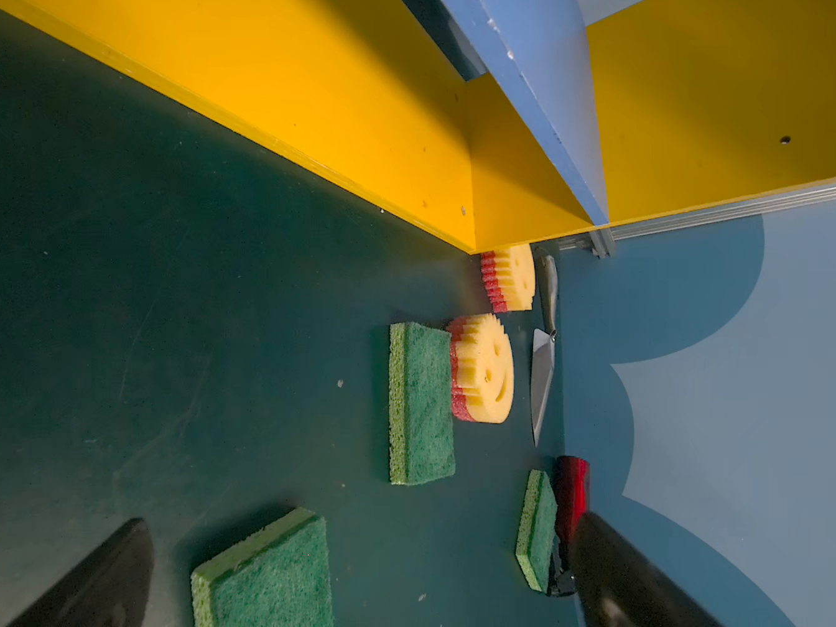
From the camera's viewpoint, would 'go right of the green sponge at 264,584' be a good hint for finding the orange-topped sponge at 509,270?
yes
Which way in the image should the green sponge at 264,584 be dragged so it ends up nearer the orange-topped sponge at 509,270, left or right?
right
With only the camera's flash as light, would the orange-topped sponge at 509,270 receive less flash light than the green sponge at 264,584?
yes
If both were the same real size, which would look bigger in the photo: the orange-topped sponge at 509,270 or the green sponge at 264,584?
the green sponge
Trimming the image from the bottom edge upward, which of the orange-topped sponge at 509,270 or the green sponge at 264,584 stays visible longer?
the orange-topped sponge
